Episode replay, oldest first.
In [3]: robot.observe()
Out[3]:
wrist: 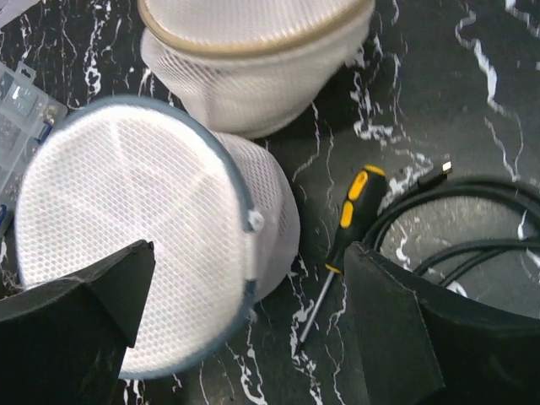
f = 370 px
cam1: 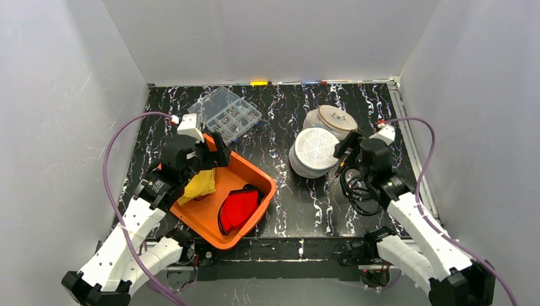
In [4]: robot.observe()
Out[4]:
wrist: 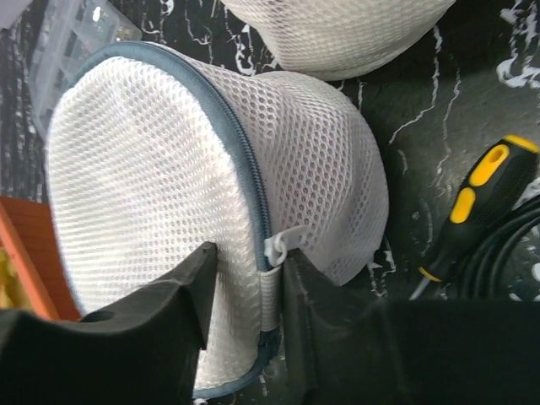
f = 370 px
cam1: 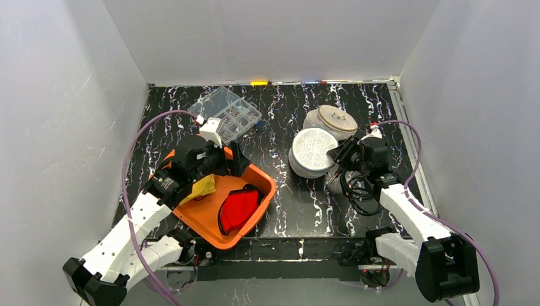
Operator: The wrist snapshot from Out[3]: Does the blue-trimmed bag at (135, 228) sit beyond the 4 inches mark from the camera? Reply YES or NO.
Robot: YES
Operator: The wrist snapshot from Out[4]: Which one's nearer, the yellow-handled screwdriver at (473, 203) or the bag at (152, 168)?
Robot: The bag is closer.
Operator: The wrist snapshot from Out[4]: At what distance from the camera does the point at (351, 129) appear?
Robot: The camera is 6.9 inches from the point at (351, 129).
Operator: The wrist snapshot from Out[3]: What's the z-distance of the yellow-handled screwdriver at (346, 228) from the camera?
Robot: Roughly 10.9 inches.
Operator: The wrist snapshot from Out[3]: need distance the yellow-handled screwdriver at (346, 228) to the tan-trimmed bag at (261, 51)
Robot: 5.5 inches
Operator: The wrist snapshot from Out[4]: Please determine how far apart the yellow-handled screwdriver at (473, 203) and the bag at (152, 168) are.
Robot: I get 6.1 inches.
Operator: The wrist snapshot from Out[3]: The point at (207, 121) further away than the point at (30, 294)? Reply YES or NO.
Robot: YES
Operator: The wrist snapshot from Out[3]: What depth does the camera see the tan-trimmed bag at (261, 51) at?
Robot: It's about 8.3 inches away.
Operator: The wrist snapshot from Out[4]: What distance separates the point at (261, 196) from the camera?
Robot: The point at (261, 196) sits about 4.9 inches away.
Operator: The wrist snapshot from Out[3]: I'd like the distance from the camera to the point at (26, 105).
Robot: Depth: 17.5 inches.
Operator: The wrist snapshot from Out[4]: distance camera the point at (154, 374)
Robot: Its depth is about 2.7 inches.
